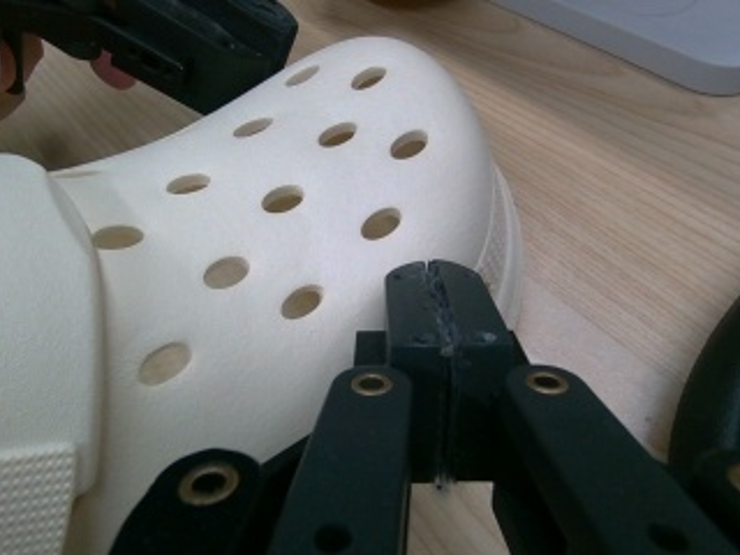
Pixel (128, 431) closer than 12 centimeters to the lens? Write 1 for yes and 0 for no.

1

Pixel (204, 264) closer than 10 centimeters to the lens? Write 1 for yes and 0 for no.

1

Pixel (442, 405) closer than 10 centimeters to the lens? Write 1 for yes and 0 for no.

1

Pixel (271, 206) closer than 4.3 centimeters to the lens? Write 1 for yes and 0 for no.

0

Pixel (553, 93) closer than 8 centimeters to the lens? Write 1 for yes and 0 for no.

0

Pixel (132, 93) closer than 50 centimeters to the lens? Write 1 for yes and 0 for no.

1

